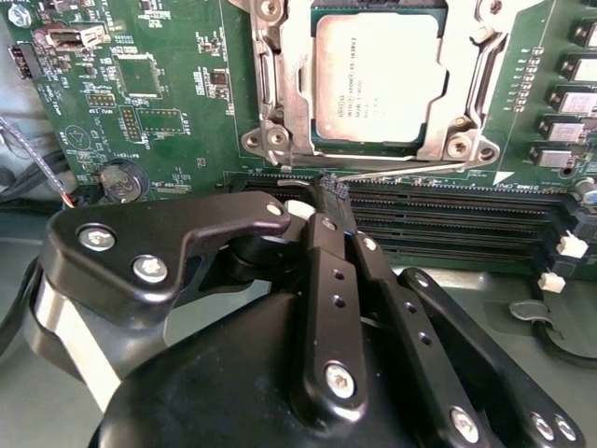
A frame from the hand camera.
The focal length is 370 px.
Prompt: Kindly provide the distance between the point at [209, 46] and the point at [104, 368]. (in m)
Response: Approx. 0.116 m

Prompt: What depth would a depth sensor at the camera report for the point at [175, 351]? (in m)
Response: Approx. 0.065 m

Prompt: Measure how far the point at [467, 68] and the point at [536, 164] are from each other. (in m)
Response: Approx. 0.047 m

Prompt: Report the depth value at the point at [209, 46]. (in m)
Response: Approx. 0.136 m

